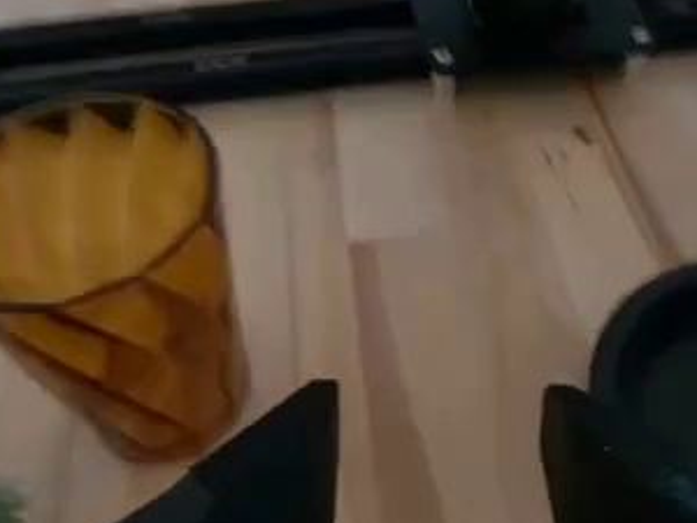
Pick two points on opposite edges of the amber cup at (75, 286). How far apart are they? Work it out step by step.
Real span ≈ 10.3 cm
Edges: (50, 103), (95, 423)
Apparent span = √((95 − 50)² + (423 − 103)²) = 323 px
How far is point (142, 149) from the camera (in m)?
0.245
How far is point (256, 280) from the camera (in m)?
0.334
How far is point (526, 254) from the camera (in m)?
0.337
